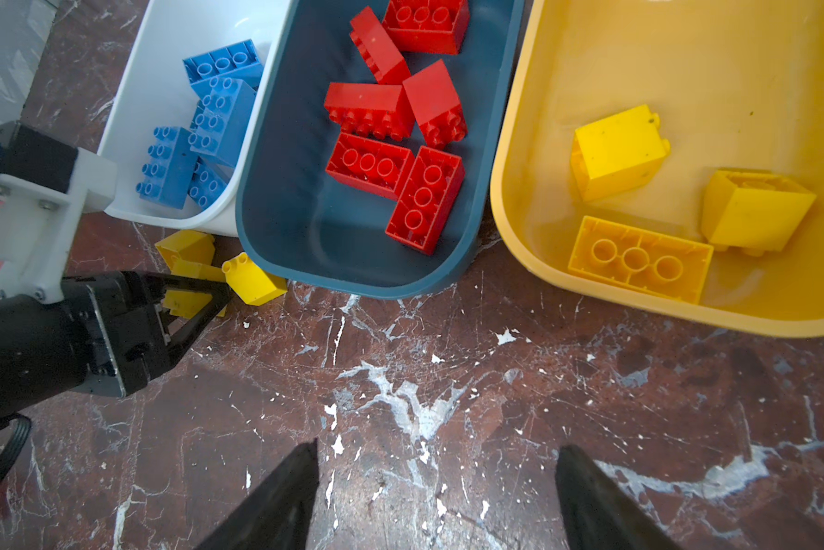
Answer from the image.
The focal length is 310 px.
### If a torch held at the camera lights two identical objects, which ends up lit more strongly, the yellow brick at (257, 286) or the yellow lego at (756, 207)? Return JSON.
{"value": "the yellow lego"}

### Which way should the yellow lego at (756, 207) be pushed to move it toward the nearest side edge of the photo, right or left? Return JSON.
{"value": "right"}

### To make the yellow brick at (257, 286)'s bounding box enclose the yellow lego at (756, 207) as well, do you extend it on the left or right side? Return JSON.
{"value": "right"}

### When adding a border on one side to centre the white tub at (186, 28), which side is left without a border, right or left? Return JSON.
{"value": "right"}

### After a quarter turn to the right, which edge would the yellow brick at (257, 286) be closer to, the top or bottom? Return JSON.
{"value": "top"}

